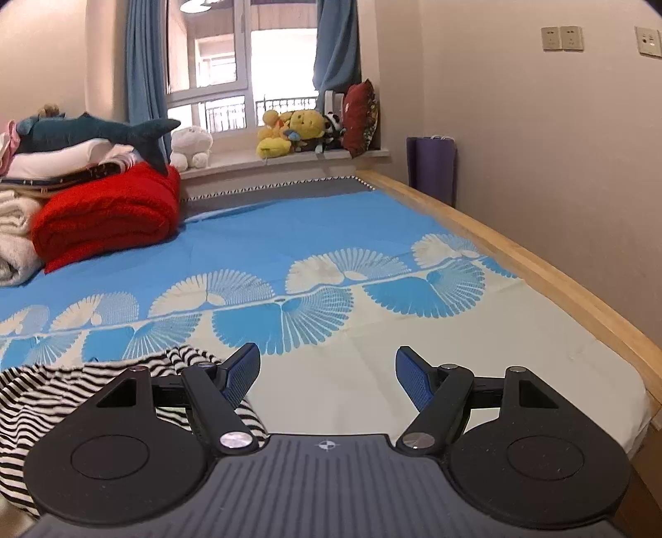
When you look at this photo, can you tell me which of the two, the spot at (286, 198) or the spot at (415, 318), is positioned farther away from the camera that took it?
the spot at (286, 198)
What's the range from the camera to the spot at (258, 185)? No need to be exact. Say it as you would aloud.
one hundred thirty-nine centimetres
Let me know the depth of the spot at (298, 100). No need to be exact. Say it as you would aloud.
two hundred centimetres
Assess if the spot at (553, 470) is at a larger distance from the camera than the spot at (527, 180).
no
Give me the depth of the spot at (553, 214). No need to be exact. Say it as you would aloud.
eighty-four centimetres
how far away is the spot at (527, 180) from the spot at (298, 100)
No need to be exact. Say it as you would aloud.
one hundred seventy-one centimetres
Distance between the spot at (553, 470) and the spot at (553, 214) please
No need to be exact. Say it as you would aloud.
one hundred eleven centimetres
